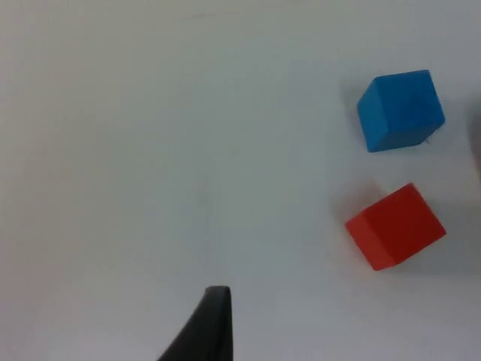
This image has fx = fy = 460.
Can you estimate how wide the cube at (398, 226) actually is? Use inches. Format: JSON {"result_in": 2.5}
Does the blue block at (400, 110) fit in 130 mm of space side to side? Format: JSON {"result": true}
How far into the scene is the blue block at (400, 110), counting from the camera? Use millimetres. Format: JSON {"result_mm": 383}
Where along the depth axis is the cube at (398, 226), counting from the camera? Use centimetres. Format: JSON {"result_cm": 35.6}
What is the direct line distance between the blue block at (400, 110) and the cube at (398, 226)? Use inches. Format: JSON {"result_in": 3.8}
